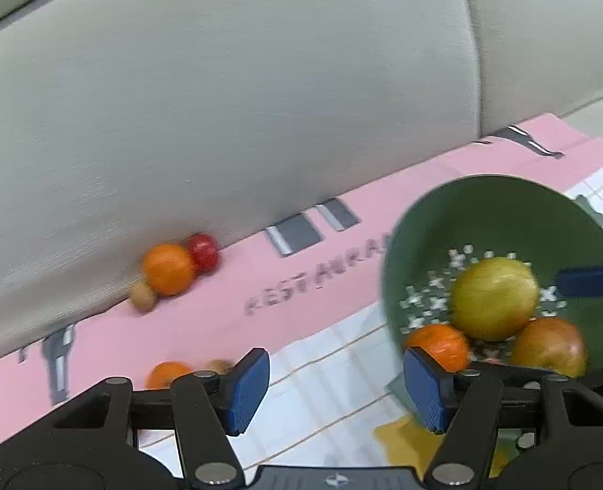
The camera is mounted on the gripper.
What's the 3D distance pixel <341, 250> to pixel <500, 62>?
1: 611 mm 2: 313 mm
Answer:
2
For the log: distance between pixel <75, 4> and pixel <105, 303>?
1: 113 mm 2: 444 mm 3: 178 mm 4: 281 mm
Answer:
4
What's the length of the vector from pixel <434, 46> to pixel <396, 181>?
1: 154 mm 2: 228 mm 3: 335 mm 4: 494 mm
Answer:
1
What's the camera's distance to pixel <500, 62>?
1: 414 mm 2: 1154 mm 3: 691 mm
Answer:
1
i need the depth for pixel <396, 181>
1: 411 mm 2: 235 mm
Answer:
1
